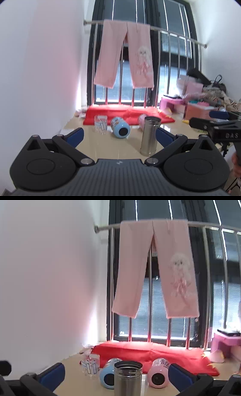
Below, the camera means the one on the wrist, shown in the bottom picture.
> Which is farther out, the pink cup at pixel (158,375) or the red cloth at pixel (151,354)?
the red cloth
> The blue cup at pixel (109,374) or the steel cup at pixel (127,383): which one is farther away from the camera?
the blue cup
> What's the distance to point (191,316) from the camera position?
0.849 m
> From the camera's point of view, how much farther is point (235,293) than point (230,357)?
0.194 m
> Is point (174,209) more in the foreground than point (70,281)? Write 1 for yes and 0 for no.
0
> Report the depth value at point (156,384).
0.455 m
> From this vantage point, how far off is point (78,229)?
0.888 m
